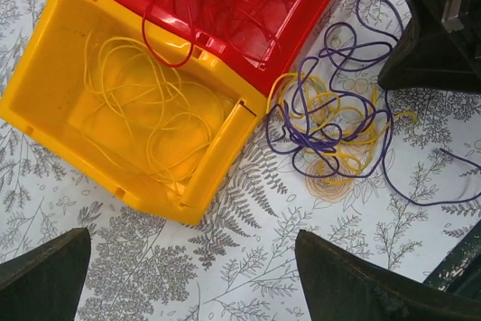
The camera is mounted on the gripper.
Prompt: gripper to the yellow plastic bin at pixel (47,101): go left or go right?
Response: Left, judging by the image.

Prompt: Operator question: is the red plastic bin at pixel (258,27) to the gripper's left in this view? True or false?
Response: False

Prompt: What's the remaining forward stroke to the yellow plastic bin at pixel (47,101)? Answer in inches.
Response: Approx. 6.9 inches.

